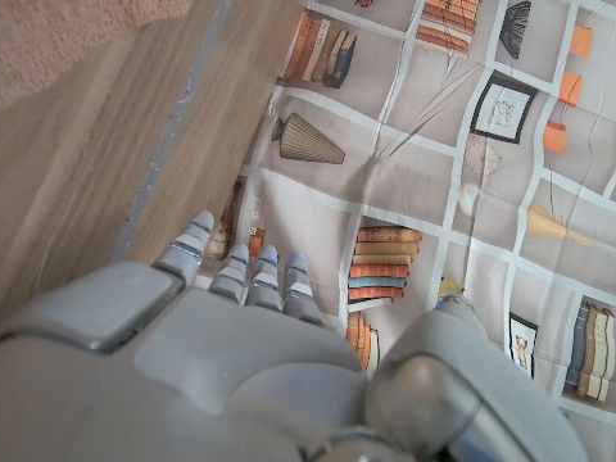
(1) Tell me if the point at (374,266) is beyond 700 millimeters from the camera. Yes or no?
Solution: No.
(2) Could you check if the point at (361,275) is closer to the camera than 380 millimeters? Yes or no?
Solution: No.
(3) Determine the additional camera distance of the point at (324,170) over the point at (60,252). In millimetres, please.
Solution: 363
(4) For this image, determine the depth of the point at (434,171). In millimetres, please.
Solution: 526
(5) How far are the point at (434,171) and the point at (374,266) from each other? In millimetres, please.
Solution: 191
(6) I'd like the distance from the camera to the point at (597,302). In millimetres, please.
Solution: 559
(7) Does the point at (542,234) sit beyond the 800 millimeters mark from the camera? Yes or no?
Solution: No.
